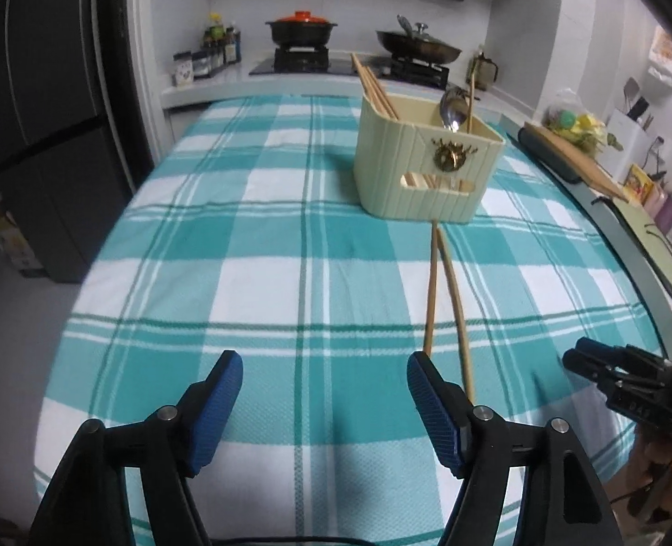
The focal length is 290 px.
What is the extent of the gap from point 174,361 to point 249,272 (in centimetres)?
11.1

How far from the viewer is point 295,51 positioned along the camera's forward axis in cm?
75.8

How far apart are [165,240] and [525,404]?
41.0 cm

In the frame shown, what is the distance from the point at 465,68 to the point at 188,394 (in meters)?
1.584

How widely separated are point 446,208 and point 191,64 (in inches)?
31.99

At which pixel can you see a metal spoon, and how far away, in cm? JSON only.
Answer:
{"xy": [453, 109], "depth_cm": 32.4}

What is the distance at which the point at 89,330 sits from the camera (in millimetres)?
200

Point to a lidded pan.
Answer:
(418, 42)

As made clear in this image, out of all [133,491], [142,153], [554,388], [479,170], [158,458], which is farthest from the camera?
[142,153]

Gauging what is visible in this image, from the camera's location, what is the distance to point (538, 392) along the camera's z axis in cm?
20.4

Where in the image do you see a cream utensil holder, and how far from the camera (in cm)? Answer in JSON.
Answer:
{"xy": [418, 174], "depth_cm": 29.7}

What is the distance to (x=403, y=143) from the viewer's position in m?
0.264

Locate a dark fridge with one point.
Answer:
(47, 137)

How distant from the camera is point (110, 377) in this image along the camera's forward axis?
0.576ft

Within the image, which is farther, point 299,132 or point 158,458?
point 299,132

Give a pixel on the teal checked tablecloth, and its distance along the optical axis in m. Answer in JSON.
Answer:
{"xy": [279, 253], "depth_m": 0.287}

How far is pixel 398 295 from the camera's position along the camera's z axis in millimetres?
266

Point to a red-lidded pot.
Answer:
(300, 26)

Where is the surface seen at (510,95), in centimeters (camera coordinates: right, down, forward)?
(74.1, -75.1, 86.8)

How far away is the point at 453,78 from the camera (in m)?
1.063

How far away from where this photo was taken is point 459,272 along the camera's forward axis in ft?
0.959

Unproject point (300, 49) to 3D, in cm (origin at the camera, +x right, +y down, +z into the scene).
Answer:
(-11.5, -78.9, 77.6)

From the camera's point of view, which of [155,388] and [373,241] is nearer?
[155,388]
